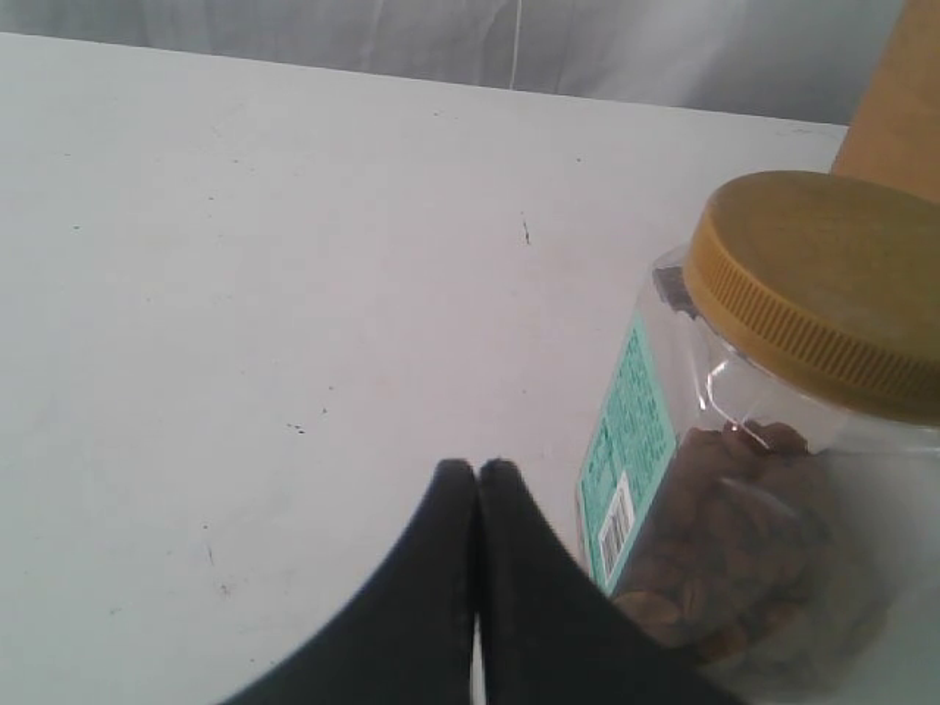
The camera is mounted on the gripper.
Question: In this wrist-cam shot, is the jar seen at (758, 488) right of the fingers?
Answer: yes

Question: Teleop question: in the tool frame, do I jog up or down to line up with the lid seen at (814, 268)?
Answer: up

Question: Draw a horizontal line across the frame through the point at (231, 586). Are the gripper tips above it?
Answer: yes

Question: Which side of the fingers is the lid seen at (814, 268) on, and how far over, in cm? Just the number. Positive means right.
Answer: +8.5

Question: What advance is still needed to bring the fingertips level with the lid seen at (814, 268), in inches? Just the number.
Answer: 2.9

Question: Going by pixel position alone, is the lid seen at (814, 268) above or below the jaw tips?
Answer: above

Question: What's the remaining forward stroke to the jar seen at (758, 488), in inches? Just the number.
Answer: 2.4

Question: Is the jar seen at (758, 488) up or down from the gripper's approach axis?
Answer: down

